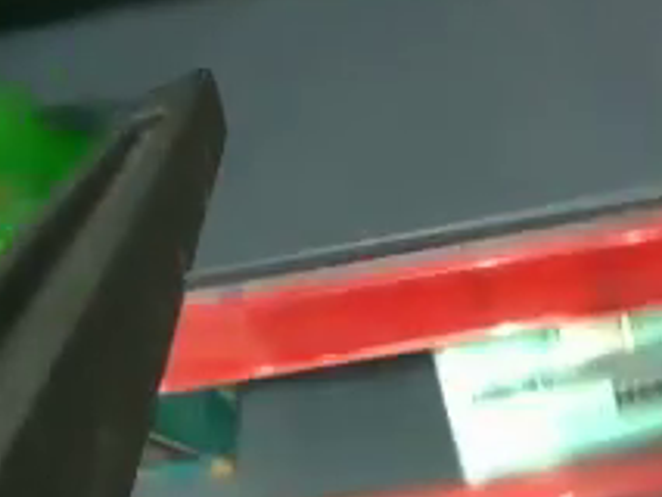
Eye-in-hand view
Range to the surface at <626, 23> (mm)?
Estimated at 387 mm.
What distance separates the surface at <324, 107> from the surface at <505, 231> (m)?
It's about 0.099 m.
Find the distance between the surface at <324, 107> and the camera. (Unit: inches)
That's 16.7 in.
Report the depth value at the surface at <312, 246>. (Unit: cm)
Roughly 39.6 cm.
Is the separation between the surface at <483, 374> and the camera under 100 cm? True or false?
true
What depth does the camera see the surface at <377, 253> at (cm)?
38.5 cm or so.
